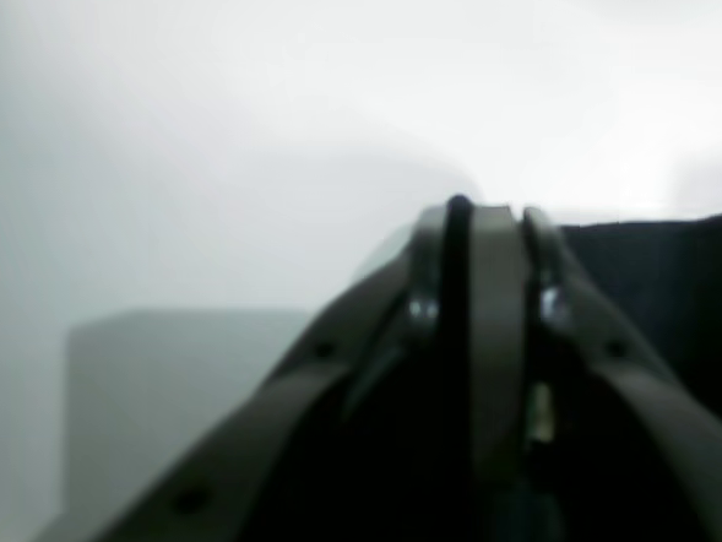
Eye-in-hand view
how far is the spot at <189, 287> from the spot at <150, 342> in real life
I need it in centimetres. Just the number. 1.3
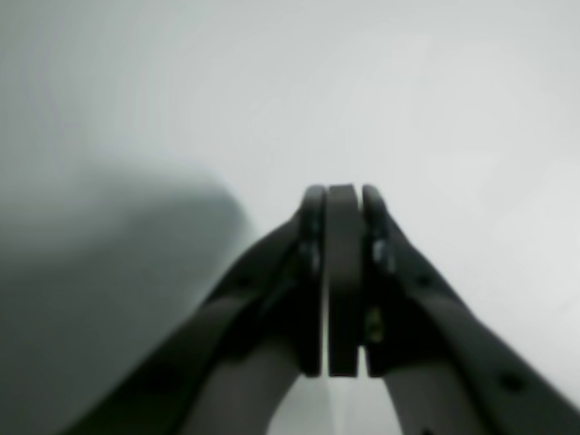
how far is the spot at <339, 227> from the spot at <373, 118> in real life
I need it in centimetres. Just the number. 8.0
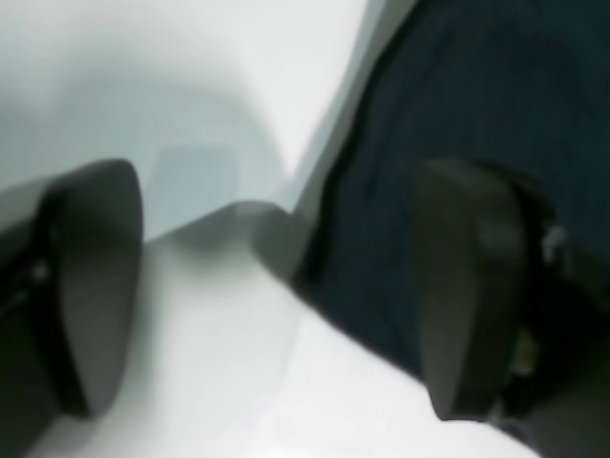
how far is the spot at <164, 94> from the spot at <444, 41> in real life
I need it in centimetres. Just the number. 8.3
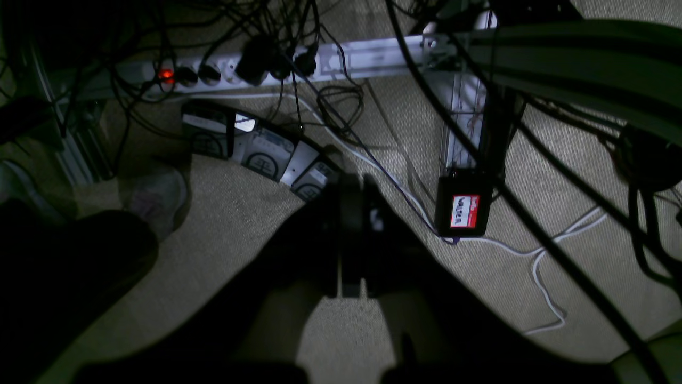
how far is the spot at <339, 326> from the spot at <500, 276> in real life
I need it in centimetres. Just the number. 45.8
